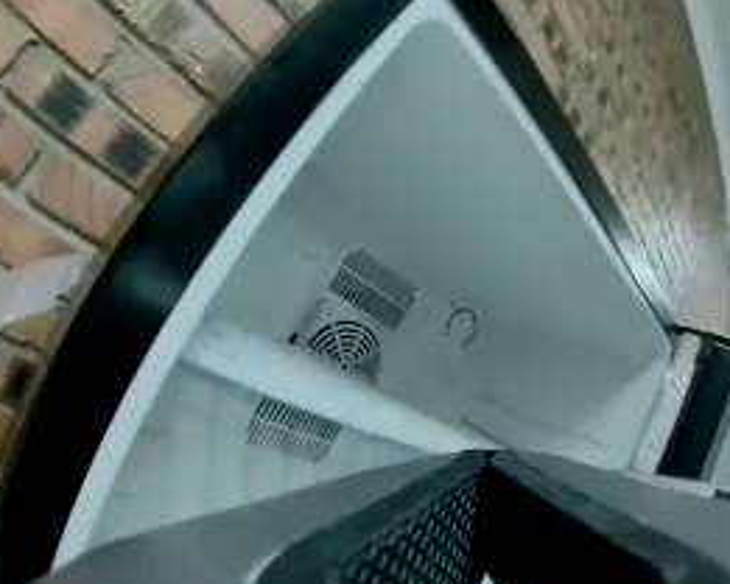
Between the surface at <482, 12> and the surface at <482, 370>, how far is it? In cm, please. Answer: Roughly 39.6 cm.
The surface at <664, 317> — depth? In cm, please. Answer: Roughly 29.9 cm.
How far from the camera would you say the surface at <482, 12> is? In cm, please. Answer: Roughly 14.7 cm.
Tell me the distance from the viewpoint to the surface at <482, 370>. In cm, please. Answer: Roughly 47.2 cm.
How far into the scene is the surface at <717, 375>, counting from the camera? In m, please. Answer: Roughly 0.281 m.
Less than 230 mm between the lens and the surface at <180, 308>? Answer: Yes.
